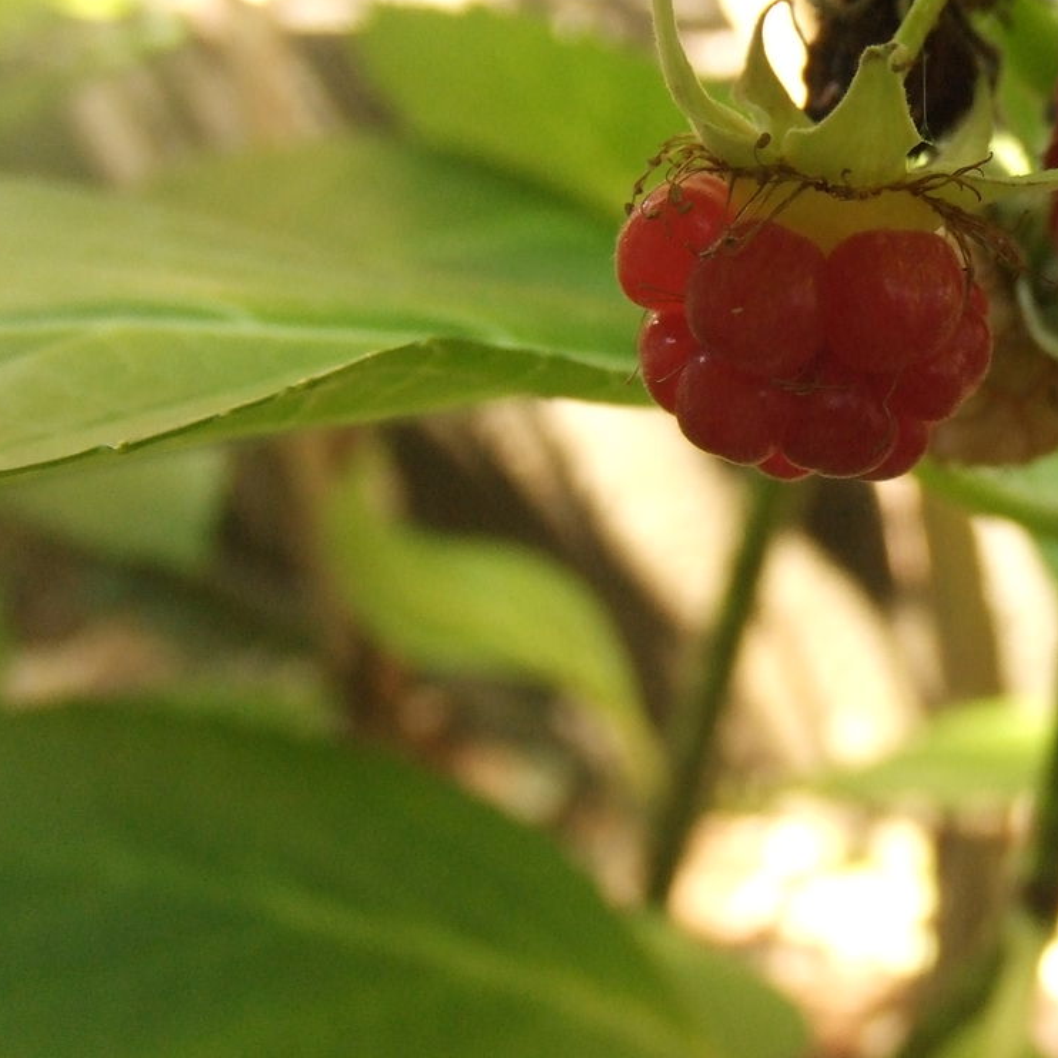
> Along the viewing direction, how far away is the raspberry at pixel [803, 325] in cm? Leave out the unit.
9.1
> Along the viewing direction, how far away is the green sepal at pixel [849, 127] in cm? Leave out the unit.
8.7
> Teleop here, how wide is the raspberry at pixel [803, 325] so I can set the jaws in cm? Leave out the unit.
1.6
